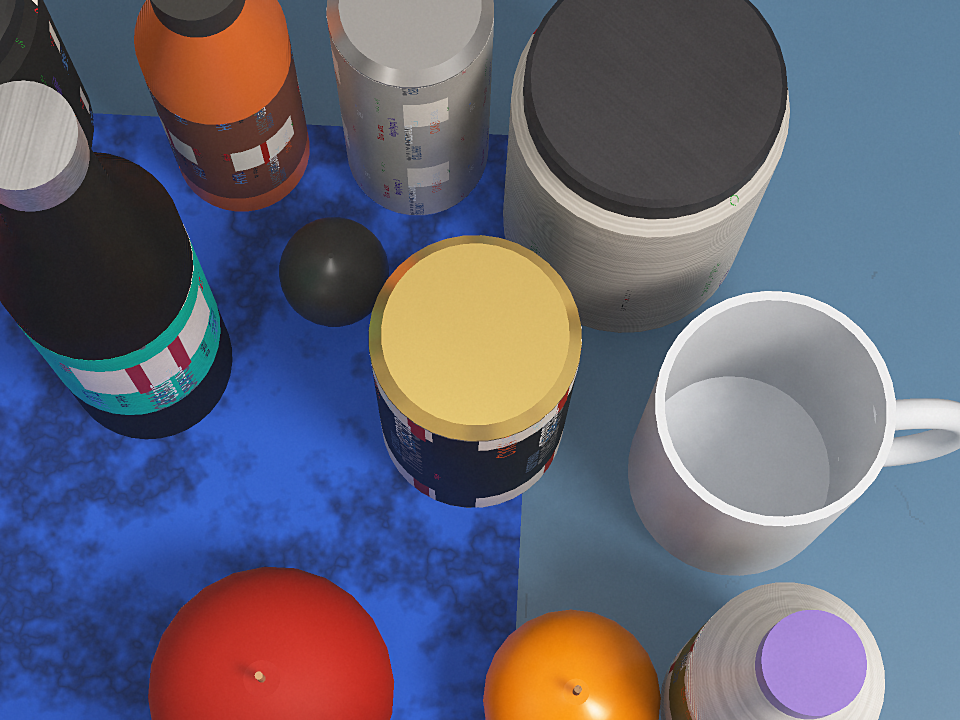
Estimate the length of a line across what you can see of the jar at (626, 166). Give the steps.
True span ≈ 9.1 cm
Edges: (506, 166), (775, 166)
Span in pixels = 775 − 506 = 269 px
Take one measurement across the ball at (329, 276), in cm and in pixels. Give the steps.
True span ≈ 3.9 cm
Edges: (308, 319), (356, 222)
Span in pixels = √((356 − 308)² + (319 − 222)²) = 108 px
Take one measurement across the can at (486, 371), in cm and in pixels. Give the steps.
True span ≈ 6.3 cm
Edges: (372, 371), (576, 371)
Span in pixels = 576 − 372 = 204 px
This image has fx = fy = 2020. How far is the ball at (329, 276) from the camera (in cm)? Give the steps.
Distance from the camera = focal length × true span / span in pixels = 2020 × 3.9 / 108 = 72.9 cm
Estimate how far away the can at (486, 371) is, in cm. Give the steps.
Distance from the camera = focal length × true span / span in pixels = 2020 × 6.3 / 204 = 62.4 cm
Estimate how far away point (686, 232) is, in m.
0.632
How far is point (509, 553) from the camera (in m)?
0.727
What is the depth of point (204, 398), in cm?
71.9
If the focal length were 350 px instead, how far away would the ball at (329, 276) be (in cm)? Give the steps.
Distance from the camera = focal length × true span / span in pixels = 350 × 3.9 / 108 = 12.6 cm
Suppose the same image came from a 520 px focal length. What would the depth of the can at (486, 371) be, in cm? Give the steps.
Distance from the camera = focal length × true span / span in pixels = 520 × 6.3 / 204 = 16.1 cm
